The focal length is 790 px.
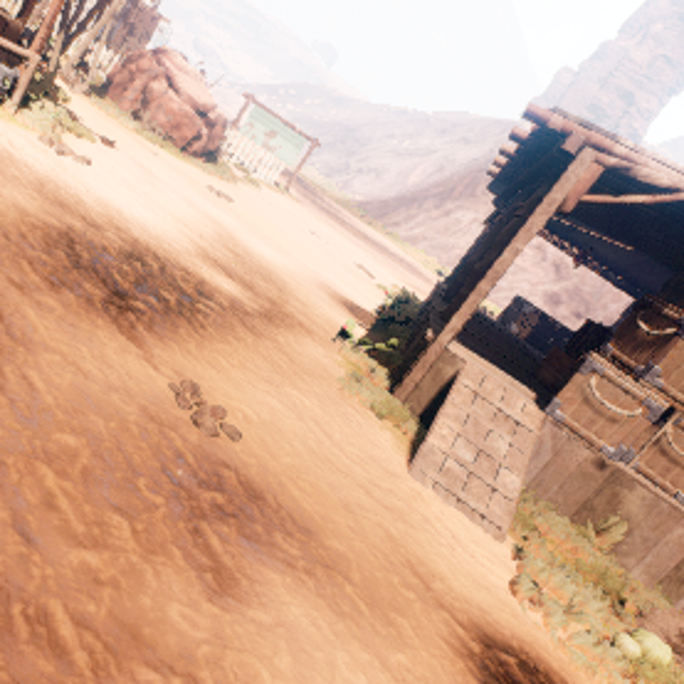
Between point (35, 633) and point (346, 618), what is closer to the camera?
point (35, 633)

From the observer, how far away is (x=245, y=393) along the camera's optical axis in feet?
22.4

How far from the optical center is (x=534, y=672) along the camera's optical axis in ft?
18.0

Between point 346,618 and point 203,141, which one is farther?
point 203,141

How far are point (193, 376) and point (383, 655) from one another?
2.89 metres

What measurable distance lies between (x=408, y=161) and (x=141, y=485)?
69.4 m

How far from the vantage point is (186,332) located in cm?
728

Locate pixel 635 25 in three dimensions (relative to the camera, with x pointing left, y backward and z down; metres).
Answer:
(-28.19, -88.37, -31.08)

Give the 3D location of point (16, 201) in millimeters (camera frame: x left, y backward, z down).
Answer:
(3271, -7586, -1405)

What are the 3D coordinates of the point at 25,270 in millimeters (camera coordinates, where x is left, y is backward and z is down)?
(2541, -6053, -573)

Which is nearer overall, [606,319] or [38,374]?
[38,374]

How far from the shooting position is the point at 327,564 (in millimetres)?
4881

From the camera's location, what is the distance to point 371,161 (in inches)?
2838

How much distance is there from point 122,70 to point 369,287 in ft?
30.0

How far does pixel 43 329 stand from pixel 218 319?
3.37 meters

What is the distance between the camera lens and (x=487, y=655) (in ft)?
17.2

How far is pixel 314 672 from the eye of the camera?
373 cm

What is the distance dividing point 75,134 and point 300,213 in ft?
48.9

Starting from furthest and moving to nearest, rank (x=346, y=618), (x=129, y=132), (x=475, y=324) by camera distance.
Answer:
(x=129, y=132), (x=475, y=324), (x=346, y=618)

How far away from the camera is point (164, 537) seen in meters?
3.91

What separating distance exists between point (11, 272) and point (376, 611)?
3655 mm

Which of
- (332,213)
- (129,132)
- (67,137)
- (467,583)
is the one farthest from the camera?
(332,213)

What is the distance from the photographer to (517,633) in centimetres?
593
